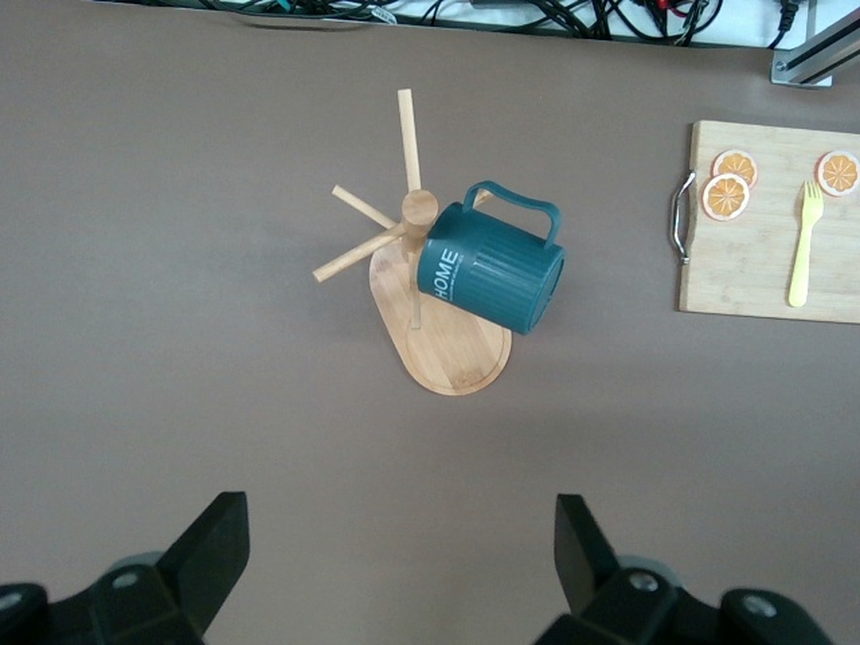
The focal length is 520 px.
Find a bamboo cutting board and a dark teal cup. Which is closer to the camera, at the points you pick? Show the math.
Bamboo cutting board: pixel (735, 274), depth ≈ 65.2 cm
Dark teal cup: pixel (481, 265), depth ≈ 39.1 cm
Comparison: 39.1 < 65.2
Closer: dark teal cup
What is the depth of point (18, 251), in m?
0.605
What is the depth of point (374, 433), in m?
0.643
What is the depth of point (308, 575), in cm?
64.4
